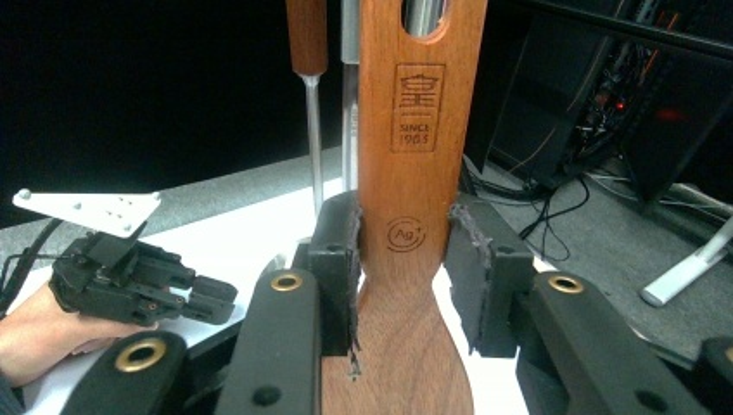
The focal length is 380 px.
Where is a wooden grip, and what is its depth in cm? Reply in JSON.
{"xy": [313, 47], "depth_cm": 17.2}
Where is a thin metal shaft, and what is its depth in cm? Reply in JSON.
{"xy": [312, 80], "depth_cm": 18.7}
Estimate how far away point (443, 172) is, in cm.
8.7
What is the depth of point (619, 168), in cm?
190.3
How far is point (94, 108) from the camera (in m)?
1.037
